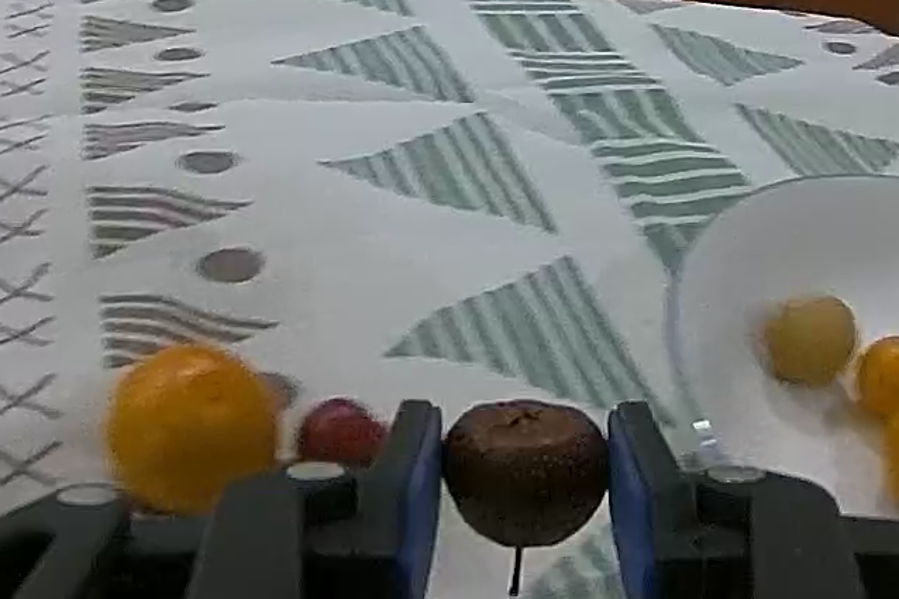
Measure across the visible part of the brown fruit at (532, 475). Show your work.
True size ≈ 2.2 cm
Opposite edges: (486, 403), (571, 537)
Apparent size = √((571 - 486)² + (537 - 403)²) = 159 px
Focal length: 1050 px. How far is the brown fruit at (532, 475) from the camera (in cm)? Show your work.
Depth = focal length · true size / apparent size = 1050 · 2.2 / 159 = 14.5 cm
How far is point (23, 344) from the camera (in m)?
0.25
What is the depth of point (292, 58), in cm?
41.7
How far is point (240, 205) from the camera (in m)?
0.32
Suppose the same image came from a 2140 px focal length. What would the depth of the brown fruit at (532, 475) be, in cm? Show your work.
Depth = focal length · true size / apparent size = 2140 · 2.2 / 159 = 29.6 cm
